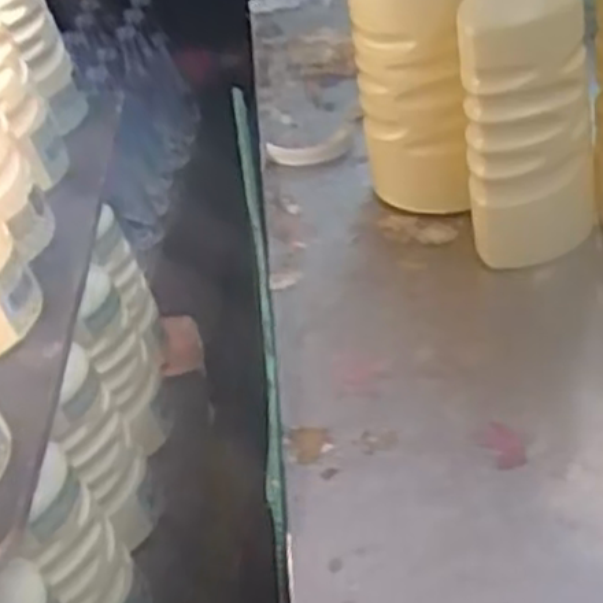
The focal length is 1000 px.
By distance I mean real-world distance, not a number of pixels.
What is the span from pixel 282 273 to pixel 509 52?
0.22 metres

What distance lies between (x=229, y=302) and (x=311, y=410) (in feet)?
2.50

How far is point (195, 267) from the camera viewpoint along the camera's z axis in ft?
4.46

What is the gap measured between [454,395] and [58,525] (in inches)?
11.81

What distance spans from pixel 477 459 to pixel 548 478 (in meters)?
0.04

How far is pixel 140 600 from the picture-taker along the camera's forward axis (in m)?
0.80

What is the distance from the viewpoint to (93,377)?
85.0 centimetres

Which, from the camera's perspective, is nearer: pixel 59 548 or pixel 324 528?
pixel 324 528

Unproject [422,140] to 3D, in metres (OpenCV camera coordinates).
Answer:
(0.087, -0.115, 0.713)

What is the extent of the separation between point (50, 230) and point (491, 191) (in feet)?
1.07

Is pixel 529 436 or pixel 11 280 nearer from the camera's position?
pixel 529 436

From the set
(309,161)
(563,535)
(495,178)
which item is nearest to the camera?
(563,535)

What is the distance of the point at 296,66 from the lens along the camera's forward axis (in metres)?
1.00

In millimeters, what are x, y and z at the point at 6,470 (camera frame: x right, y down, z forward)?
(-159, 93, 572)

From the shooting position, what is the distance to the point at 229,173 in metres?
1.41

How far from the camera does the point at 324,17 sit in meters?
1.09

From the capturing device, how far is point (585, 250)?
688mm

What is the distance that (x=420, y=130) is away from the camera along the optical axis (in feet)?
2.33

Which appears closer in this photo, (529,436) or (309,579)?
(309,579)

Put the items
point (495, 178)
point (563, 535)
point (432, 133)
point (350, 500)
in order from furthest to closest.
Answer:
point (432, 133), point (495, 178), point (350, 500), point (563, 535)

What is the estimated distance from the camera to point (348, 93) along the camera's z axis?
0.92 metres

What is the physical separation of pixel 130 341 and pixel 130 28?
0.58m

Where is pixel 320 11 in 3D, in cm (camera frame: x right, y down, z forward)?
(2.3, -31.3, 110.1)
